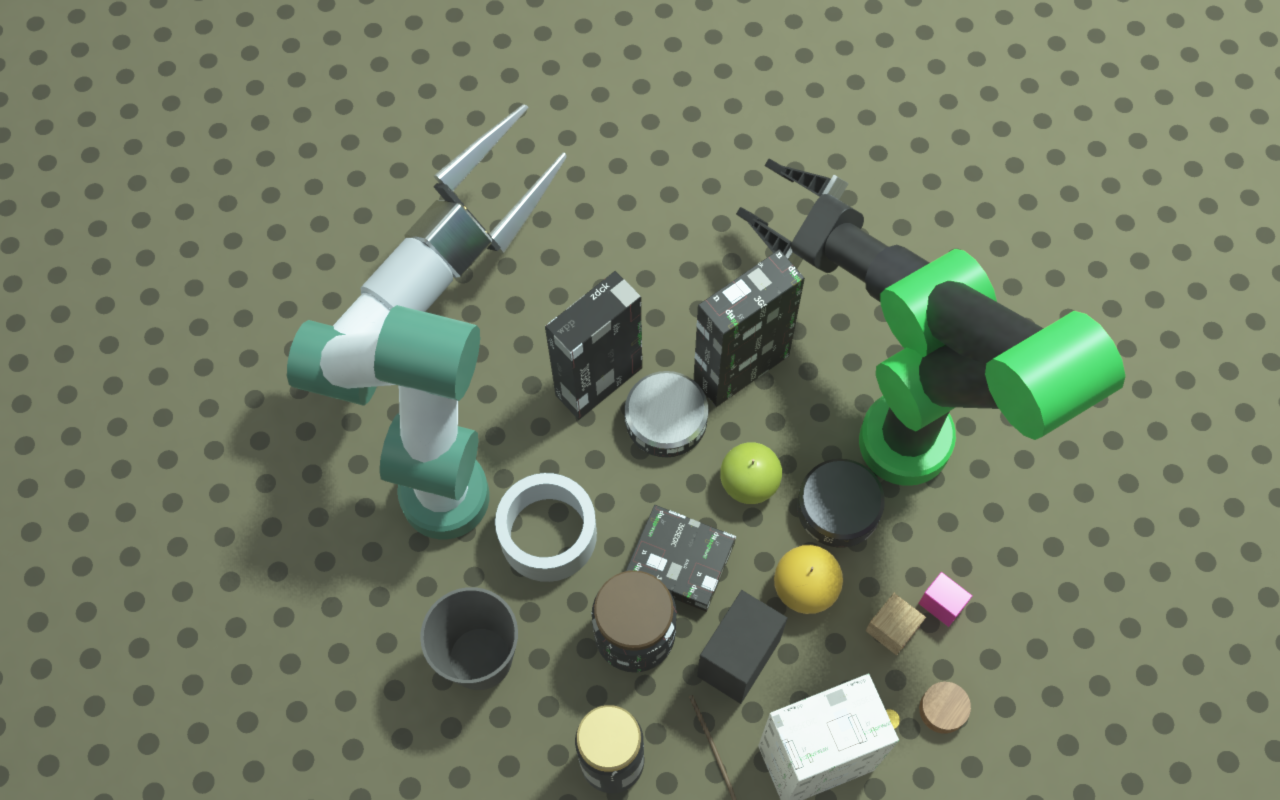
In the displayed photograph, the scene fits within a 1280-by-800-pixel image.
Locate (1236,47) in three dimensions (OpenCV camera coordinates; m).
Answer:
(0.683, -0.404, 1.783)

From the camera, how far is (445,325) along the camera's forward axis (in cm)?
134.4

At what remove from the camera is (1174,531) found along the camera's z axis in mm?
1566

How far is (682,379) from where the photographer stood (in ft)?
5.23

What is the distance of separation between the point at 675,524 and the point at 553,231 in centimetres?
36.8

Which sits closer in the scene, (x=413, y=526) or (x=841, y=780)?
(x=841, y=780)

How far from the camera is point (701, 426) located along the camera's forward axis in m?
1.58

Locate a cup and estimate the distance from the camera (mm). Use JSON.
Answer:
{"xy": [470, 637], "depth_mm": 1526}

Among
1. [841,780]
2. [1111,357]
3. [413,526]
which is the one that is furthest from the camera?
[413,526]

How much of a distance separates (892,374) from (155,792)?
0.80 metres

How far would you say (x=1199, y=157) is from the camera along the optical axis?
1.73 m

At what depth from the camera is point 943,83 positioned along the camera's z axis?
69.60 inches

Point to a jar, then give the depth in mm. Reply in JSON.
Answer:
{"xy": [610, 749], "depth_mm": 1356}

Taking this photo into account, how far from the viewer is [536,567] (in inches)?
59.34

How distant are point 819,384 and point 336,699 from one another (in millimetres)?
584

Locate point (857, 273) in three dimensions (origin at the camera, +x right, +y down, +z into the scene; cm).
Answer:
(20.6, -12.0, 147.5)

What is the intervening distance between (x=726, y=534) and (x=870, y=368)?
247 mm

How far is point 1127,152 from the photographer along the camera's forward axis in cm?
173.2

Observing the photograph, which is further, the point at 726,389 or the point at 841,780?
the point at 726,389
